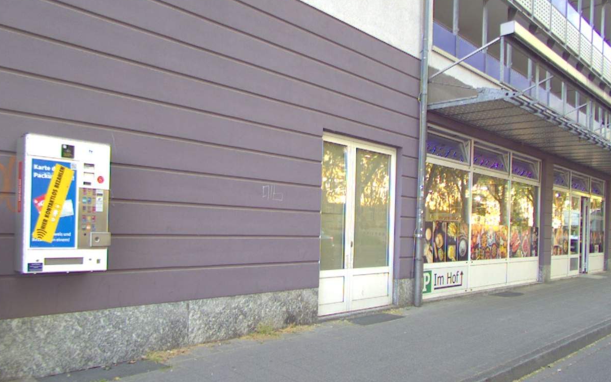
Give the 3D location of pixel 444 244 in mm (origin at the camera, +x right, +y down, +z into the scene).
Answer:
(2503, 953, 9332)

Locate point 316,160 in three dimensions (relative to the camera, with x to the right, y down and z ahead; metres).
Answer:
(0.14, -0.37, 6.54)

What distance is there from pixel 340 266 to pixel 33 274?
4210 millimetres

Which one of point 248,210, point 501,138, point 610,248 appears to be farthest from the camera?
point 610,248

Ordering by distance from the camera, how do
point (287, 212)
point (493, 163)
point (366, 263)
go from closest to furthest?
1. point (287, 212)
2. point (366, 263)
3. point (493, 163)

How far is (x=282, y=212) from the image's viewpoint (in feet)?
19.9

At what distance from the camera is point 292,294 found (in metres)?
6.13

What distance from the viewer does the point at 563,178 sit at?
1656 centimetres

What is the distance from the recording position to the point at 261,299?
5.77m

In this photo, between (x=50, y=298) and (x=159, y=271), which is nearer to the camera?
(x=50, y=298)

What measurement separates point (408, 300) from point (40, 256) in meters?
5.89

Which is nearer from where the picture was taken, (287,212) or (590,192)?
(287,212)

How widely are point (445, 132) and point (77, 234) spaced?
7.40 metres

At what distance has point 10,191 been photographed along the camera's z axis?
380cm

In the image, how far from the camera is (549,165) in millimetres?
13133

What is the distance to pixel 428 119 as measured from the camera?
852 cm

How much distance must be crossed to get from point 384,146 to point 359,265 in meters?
1.82

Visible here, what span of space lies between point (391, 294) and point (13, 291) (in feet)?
18.4

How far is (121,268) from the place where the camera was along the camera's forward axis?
175 inches

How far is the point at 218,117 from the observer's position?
5.35 meters

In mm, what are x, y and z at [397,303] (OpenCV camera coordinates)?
(1420, 1701, 7915)

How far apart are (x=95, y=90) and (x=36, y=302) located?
5.97ft

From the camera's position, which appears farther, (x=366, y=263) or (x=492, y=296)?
(x=492, y=296)
